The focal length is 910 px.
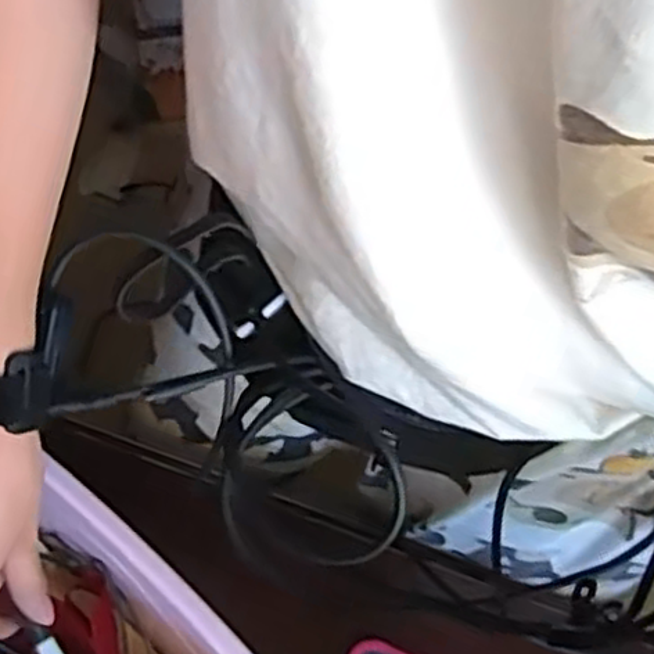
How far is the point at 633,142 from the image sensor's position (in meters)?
0.236

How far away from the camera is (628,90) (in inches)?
8.87

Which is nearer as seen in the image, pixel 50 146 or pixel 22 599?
pixel 50 146

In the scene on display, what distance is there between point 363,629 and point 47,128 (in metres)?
0.372

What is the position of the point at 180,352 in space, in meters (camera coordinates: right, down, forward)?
(-0.106, 0.019, 0.652)

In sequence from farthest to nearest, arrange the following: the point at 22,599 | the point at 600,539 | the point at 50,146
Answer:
the point at 600,539
the point at 22,599
the point at 50,146

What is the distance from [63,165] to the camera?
398 mm

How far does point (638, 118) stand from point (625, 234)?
0.136 ft

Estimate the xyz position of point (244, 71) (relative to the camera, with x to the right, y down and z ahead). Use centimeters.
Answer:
(-2.6, -7.7, 29.1)

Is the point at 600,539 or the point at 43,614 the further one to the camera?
the point at 600,539

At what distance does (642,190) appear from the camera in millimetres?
251

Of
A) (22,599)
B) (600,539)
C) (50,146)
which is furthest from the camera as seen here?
(600,539)

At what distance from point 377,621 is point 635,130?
0.428 m

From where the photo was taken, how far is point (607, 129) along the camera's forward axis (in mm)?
238

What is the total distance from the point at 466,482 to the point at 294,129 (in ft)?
1.010

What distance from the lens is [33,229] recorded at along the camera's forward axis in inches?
15.27

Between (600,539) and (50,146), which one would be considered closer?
(50,146)

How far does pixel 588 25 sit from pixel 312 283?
0.704 feet

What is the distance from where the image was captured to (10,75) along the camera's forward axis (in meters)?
0.365

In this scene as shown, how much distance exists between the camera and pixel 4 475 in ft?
1.273

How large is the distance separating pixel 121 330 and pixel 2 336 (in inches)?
13.77

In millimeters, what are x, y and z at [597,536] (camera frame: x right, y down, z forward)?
(164, 130, 571)

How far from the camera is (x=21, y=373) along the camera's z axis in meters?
0.375
